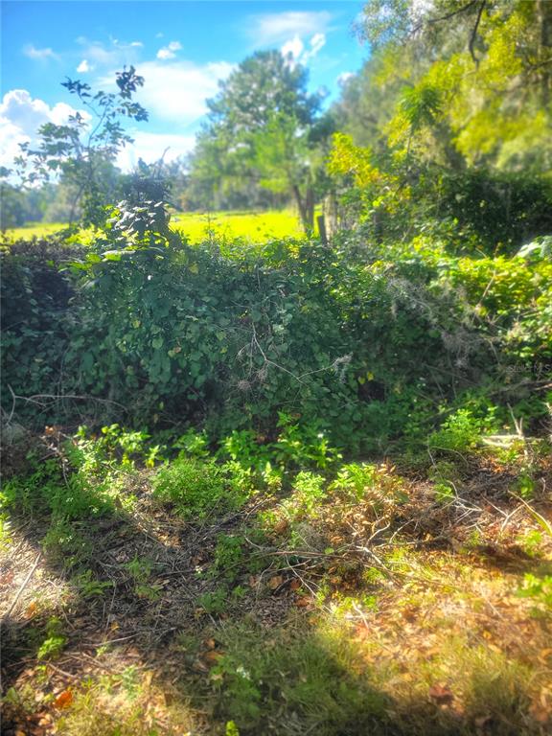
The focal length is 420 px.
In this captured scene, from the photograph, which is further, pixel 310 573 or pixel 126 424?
pixel 126 424

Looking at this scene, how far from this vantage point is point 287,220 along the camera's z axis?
8914 mm

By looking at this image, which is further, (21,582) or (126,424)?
(126,424)

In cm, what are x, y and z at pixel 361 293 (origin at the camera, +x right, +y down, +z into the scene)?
(84, -73, 412)

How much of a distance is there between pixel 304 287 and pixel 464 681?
2935 mm

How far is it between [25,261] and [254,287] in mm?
2616

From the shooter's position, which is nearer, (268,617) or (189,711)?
(189,711)

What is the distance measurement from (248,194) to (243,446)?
741 inches

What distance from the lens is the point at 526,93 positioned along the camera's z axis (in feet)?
28.3

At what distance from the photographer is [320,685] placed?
73.4 inches

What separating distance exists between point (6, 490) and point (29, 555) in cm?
81

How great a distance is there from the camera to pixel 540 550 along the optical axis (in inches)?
95.7

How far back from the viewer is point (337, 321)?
13.3ft

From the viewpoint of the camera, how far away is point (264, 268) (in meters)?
3.84

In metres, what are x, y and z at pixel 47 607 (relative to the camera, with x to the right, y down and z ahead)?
(-1.32, 1.38, 2.42)

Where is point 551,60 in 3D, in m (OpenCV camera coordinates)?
(5.30, -5.91, 8.05)

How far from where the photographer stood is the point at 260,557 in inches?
104

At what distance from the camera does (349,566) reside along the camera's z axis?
2.50 meters

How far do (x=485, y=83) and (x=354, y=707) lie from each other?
10841 mm

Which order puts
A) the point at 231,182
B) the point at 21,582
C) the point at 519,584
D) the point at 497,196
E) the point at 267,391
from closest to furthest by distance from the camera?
the point at 519,584 → the point at 21,582 → the point at 267,391 → the point at 497,196 → the point at 231,182

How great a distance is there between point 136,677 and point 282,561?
0.96 metres

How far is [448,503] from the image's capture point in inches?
112

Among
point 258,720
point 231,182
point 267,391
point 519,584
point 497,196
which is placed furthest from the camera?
point 231,182
